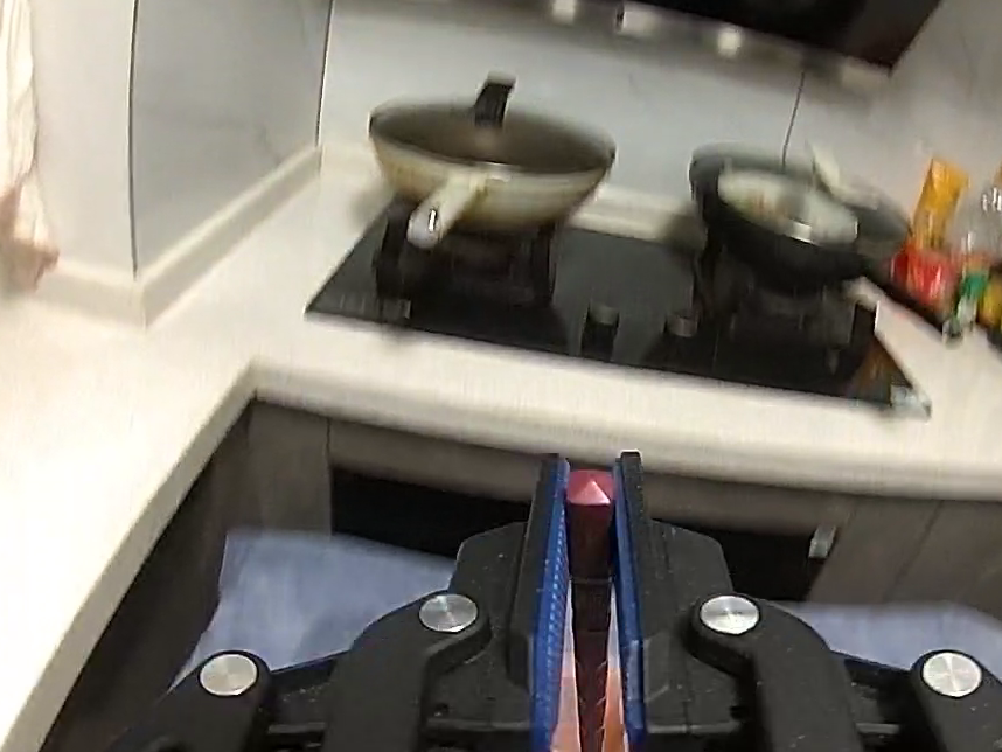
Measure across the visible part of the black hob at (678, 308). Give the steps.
Physical size: about 71.8 cm
Edge pixels: (349, 254), (879, 341)
Size in the image = sqrt((879 - 349)^2 + (341 - 254)^2) = 537 px
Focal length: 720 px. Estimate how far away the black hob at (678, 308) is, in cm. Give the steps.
Depth = focal length * physical size / size in the image = 720 * 71.8 / 537 = 96.3 cm
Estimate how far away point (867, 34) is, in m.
1.000
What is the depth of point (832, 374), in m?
0.869
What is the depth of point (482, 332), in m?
0.800
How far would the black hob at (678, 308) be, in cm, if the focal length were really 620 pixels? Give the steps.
Depth = focal length * physical size / size in the image = 620 * 71.8 / 537 = 82.9 cm
